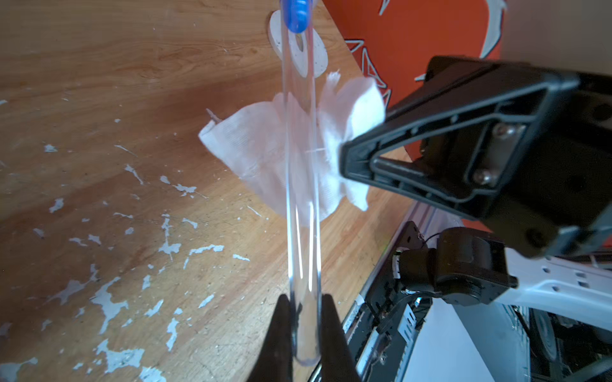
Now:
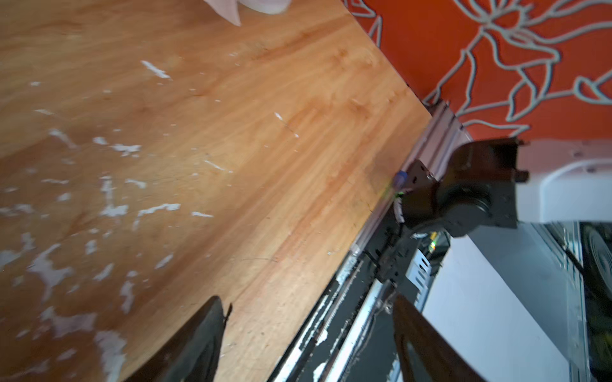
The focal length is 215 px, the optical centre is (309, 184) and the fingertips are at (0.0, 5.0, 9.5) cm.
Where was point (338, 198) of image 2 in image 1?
[349, 251]
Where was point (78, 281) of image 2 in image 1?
[132, 315]
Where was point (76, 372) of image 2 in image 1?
out of view
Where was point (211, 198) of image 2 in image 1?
[250, 242]
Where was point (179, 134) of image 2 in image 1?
[229, 180]
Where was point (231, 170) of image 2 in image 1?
[268, 217]
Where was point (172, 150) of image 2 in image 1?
[222, 193]
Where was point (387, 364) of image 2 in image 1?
out of view
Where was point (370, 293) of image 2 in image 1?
[368, 343]
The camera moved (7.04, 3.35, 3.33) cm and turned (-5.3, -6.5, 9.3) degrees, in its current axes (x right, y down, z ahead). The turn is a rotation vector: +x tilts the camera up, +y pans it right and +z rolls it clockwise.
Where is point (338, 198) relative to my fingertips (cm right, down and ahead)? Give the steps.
In image 1: (349, 251)
Lens distortion: small
With the camera's turn undone = (349, 251) rotated by (5.3, 6.5, -9.3) degrees = (382, 222)
Shift in x = 382 − 338 = 44 px
Pixels from centre = 382 − 309 = 73 px
Depth = (focal length × move right − pixels from centre × move ahead) / shift = (215 × 7.04 − 73 × 3.33) / 44 = (1513.6 − 243.09) / 44 = 1270.51 / 44 = 28.9 cm
Right of the camera ≈ 3.9 cm
Down from the camera ≈ 1.7 cm
From the fingertips = (right, down, depth) − fingertips = (3.9, 1.7, 28.9) − (0.0, 5.0, 9.5) = (3.9, -3.3, 19.4) cm
Between the fingers? no
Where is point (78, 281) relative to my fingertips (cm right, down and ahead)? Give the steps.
In image 1: (132, 315)
Lens distortion: small
With the camera's turn undone = (132, 315) rotated by (5.3, 6.5, -9.3) degrees = (196, 302)
Shift in x = 196 − 78 = 118 px
Pixels from centre = 196 − 309 = -113 px
Depth = (focal length × move right − pixels from centre × move ahead) / shift = (215 × 7.04 − (-113) × 3.33) / 118 = (1513.6 − (-376.29)) / 118 = 1889.89 / 118 = 16.0 cm
Right of the camera ≈ -17.3 cm
Down from the camera ≈ 6.8 cm
From the fingertips = (right, down, depth) − fingertips = (-17.3, 6.8, 16.0) − (0.0, 5.0, 9.5) = (-17.3, 1.8, 6.5) cm
Between the fingers? no
